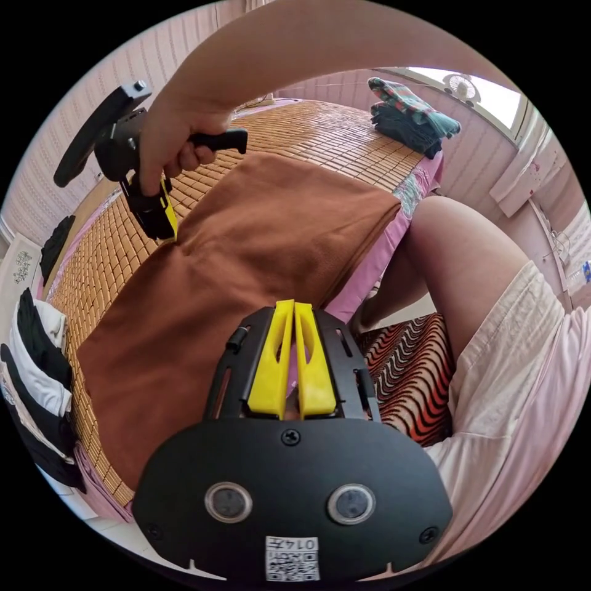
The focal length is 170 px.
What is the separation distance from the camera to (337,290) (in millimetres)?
183

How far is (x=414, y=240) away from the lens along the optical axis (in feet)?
0.92

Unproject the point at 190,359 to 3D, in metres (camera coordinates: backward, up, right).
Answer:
(-0.159, -0.063, -0.114)

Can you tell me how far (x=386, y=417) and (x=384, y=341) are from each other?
174 millimetres

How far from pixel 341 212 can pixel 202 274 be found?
190 mm

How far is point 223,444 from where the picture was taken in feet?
0.14

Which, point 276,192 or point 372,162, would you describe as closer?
point 276,192

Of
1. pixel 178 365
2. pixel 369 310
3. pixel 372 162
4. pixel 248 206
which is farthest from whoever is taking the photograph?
pixel 369 310

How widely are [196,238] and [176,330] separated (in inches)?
4.83

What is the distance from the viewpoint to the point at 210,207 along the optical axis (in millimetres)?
219

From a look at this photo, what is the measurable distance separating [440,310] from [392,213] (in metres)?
0.17

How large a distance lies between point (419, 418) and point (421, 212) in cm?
35.7

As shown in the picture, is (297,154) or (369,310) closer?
(297,154)

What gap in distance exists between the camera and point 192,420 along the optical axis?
0.14 meters

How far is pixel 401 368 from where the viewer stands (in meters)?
0.21

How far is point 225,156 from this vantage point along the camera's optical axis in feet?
1.15

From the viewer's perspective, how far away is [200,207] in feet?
0.71

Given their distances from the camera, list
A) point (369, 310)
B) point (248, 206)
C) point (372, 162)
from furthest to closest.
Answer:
point (369, 310) → point (372, 162) → point (248, 206)

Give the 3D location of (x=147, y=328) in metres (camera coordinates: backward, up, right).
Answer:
(-0.162, -0.034, -0.182)

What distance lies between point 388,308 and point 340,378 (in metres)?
0.50

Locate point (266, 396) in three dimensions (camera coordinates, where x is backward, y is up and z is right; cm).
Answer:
(-6.4, -3.9, -1.2)

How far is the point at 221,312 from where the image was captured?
17.2 centimetres

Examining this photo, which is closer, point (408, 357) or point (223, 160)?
point (408, 357)
